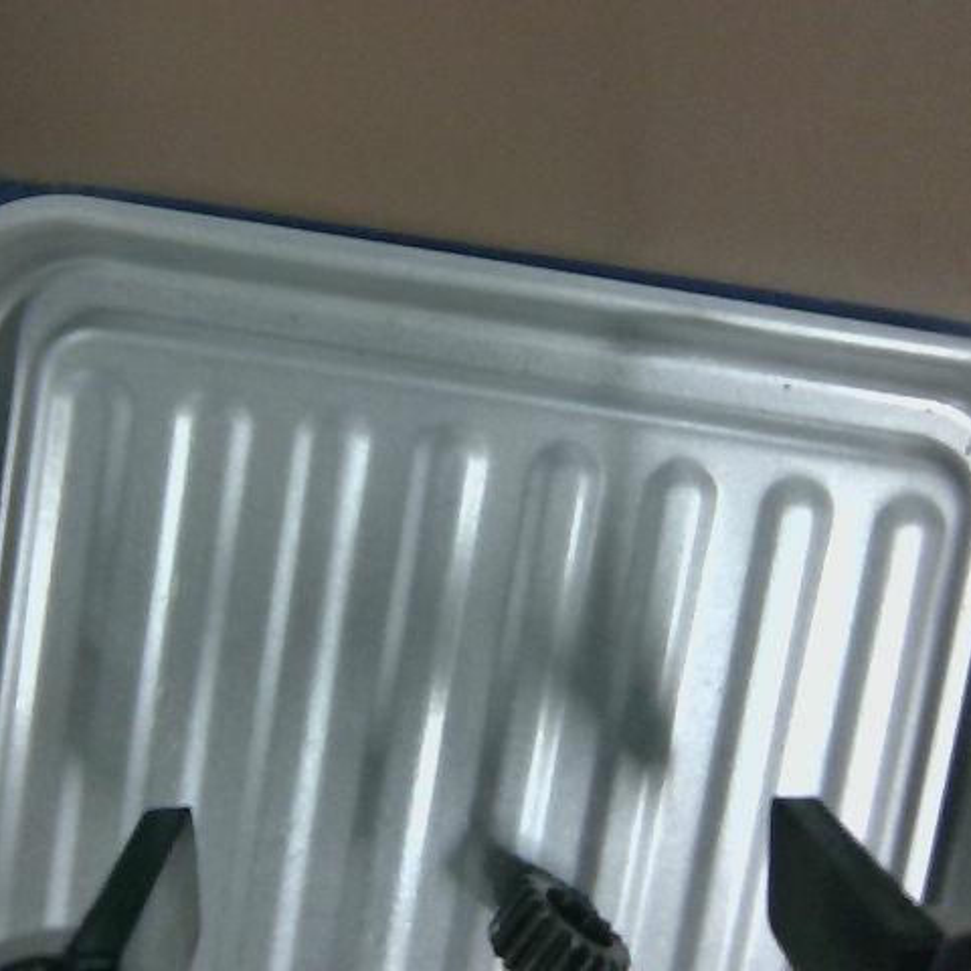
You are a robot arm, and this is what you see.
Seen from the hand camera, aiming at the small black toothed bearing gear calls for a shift down.
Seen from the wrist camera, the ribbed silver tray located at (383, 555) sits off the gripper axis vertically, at 5 cm up.
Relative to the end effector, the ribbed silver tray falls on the left.
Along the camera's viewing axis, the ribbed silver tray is 16 cm out.
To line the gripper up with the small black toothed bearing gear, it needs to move 1 cm to the right.
